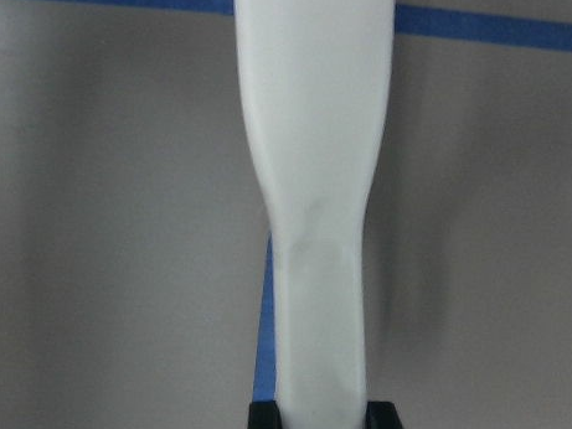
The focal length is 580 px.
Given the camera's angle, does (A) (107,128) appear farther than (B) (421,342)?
No

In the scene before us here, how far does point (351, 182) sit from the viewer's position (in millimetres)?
148

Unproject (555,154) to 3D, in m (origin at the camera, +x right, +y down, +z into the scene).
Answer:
(0.108, -0.024, 0.234)

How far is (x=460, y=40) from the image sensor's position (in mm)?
217

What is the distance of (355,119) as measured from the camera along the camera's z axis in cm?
14.6

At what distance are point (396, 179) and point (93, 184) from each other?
120mm

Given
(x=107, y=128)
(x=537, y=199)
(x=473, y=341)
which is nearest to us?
(x=107, y=128)

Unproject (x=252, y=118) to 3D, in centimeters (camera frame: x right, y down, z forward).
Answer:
(-0.9, -2.5, 14.8)

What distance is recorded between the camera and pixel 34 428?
26.0 centimetres

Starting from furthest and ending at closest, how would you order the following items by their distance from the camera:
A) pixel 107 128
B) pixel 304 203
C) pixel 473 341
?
pixel 473 341 > pixel 107 128 > pixel 304 203

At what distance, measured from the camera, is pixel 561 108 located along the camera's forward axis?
0.749 feet

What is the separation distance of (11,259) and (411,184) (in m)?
0.166

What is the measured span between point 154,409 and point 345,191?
166 millimetres

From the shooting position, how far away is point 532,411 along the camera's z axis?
27.5cm

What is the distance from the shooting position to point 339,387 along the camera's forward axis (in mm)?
146

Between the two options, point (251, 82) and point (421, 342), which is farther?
point (421, 342)

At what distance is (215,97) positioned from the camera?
218 millimetres

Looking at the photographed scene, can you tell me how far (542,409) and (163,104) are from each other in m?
0.224

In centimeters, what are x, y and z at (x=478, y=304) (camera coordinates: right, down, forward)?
(8.5, 4.0, 25.4)

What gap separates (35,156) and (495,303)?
0.201 meters

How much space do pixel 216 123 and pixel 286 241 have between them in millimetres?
88

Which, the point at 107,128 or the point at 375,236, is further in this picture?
the point at 375,236

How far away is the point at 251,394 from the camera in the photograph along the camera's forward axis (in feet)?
0.856
